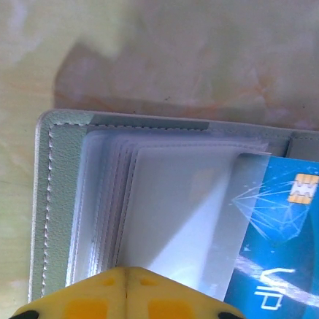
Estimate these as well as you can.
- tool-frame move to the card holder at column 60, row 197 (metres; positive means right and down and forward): [-0.019, -0.026, +0.000]
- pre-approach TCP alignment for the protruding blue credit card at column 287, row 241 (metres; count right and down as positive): [+0.059, -0.001]
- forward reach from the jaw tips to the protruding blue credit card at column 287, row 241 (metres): 0.011
